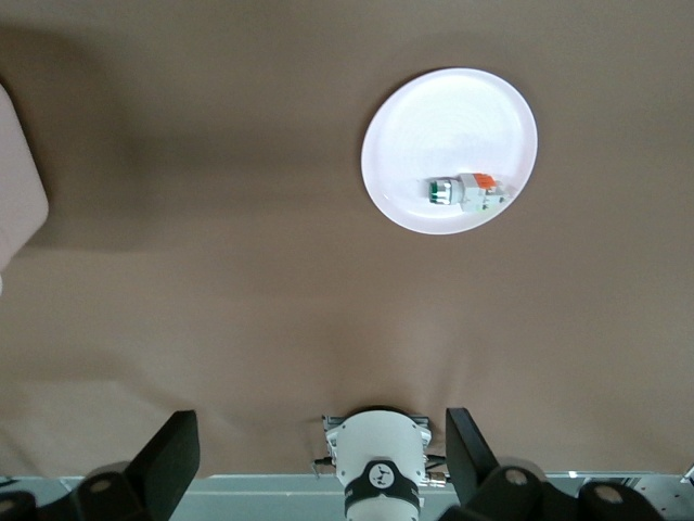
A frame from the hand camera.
Question: The surface at 227,255 vs the point at 16,186: how much deeper into the scene is the first? No need to be exact. Reply in plain English.
Answer: 0.11m behind.

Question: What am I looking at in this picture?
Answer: It's a view of a brownish surface with a round white plate holding a small white, orange and green part, a pale rounded object at the left edge, black gripper fingers at the bottom and part of a white robot between them.

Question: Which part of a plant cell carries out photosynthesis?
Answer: The chloroplast

Question: Tell me how far into the scene the surface at 71,228 sits, measured from the camera. No need to be exact. Reply in plain English.
Answer: 0.52m from the camera.

Question: From this vantage point, how far off is the surface at 394,306? No need to be exact. Reply in plain English.
Answer: 0.59m from the camera.

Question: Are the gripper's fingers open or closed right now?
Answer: The gripper is open, with its two black fingers spread apart.

Question: I'm trying to tell which is farther from the camera, the surface at 152,255 or the surface at 106,145. Reply in plain English.
Answer: The surface at 152,255 is further.

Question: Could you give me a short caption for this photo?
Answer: A small white part with orange and green details rests on a round white plate, seen from above by a robot's camera.

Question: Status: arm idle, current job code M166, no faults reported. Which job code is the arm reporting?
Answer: The current job code is M166.

